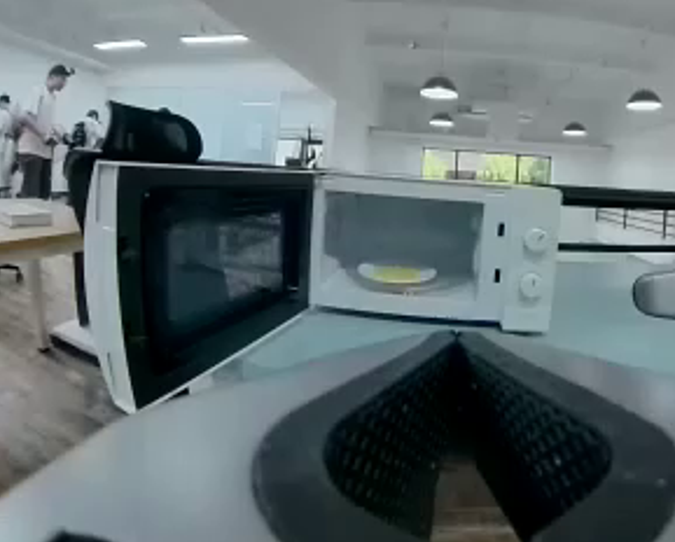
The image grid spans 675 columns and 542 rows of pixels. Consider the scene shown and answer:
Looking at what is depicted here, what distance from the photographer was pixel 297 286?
0.63 metres

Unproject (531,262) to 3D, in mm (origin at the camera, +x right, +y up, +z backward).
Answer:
(302, 0, -512)

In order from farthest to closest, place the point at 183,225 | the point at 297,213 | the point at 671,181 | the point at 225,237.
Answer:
the point at 671,181 → the point at 297,213 → the point at 225,237 → the point at 183,225

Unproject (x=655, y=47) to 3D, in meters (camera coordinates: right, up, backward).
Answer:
(4.380, 2.962, -2.904)

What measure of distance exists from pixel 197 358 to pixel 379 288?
1.100ft

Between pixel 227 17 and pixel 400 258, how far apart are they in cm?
278.1

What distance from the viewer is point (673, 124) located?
3.63 m

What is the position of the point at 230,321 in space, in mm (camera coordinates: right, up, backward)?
(-143, -69, -507)

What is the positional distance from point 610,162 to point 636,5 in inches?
110.69

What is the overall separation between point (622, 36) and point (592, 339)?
521.1 cm

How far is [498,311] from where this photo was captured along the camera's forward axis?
0.58m

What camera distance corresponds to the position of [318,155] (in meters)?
5.35

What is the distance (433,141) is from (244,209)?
552.2cm

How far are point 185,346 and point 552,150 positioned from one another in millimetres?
6075

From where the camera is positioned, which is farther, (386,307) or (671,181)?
(671,181)

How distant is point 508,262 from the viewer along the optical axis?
0.53m

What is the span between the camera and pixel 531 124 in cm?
489.0

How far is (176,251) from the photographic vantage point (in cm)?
39.4

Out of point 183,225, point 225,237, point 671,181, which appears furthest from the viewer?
point 671,181

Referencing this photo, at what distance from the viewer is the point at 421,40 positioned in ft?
14.51

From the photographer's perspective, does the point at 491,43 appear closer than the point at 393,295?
No

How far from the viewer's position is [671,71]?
3.12m

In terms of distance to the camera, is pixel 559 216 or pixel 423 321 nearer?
pixel 559 216
